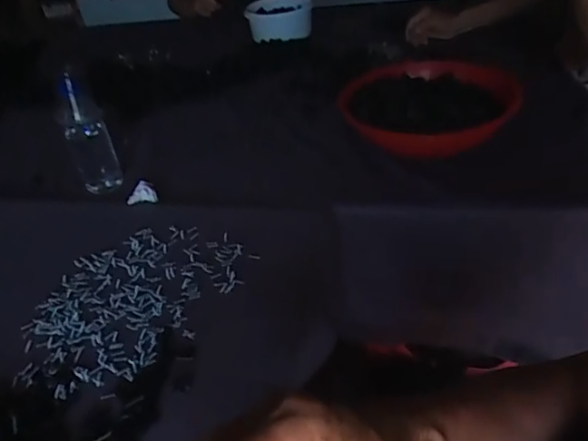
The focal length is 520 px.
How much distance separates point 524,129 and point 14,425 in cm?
67.7

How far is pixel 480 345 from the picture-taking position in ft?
2.544

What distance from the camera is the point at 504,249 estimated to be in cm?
68.9

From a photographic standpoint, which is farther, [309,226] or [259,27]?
[259,27]

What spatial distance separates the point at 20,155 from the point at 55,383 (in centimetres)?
81.1

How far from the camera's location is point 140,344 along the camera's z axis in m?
0.521

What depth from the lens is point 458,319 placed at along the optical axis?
0.762 m

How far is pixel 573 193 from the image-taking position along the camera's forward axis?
0.817m

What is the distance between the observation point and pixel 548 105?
2.377 feet

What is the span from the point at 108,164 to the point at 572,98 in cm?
72.1

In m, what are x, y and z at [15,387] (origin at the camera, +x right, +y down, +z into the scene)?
(-0.264, 0.159, 0.490)

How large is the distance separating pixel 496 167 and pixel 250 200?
0.358m

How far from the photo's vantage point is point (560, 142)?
72.3cm

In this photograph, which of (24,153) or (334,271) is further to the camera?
(24,153)

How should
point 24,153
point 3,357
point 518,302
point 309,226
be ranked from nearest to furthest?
point 3,357 < point 309,226 < point 518,302 < point 24,153

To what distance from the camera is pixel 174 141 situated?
1.151 meters

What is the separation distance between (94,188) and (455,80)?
0.582m

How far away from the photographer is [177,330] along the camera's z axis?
53.3cm

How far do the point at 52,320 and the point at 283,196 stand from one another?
31.3 cm

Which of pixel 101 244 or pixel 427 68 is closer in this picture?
pixel 101 244

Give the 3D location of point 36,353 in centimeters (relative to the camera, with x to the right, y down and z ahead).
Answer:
(-26.1, 13.5, 52.4)

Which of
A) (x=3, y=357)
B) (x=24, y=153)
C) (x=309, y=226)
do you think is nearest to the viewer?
(x=3, y=357)

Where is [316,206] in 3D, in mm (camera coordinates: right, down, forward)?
(29, -18, 672)
